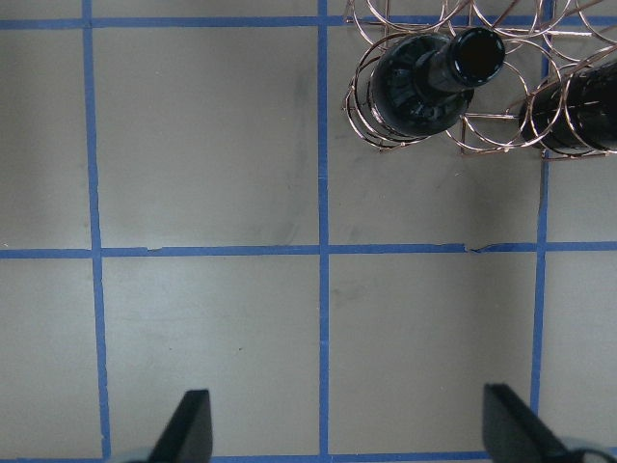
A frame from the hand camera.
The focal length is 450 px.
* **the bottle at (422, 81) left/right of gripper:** right
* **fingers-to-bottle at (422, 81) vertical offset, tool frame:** up: 140 mm
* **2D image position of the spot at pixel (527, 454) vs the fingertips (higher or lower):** lower
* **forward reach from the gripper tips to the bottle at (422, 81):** 129 mm
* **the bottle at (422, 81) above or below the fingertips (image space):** above
